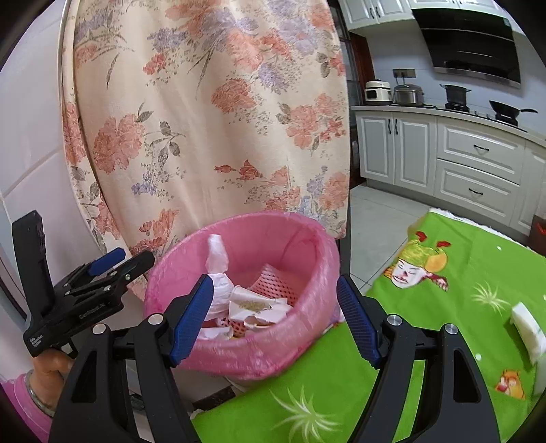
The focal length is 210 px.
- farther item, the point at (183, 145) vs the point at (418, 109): the point at (418, 109)
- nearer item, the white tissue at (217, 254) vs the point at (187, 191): the white tissue at (217, 254)
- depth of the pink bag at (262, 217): 340 millimeters
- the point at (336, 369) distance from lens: 176 millimeters
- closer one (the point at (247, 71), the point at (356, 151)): the point at (247, 71)
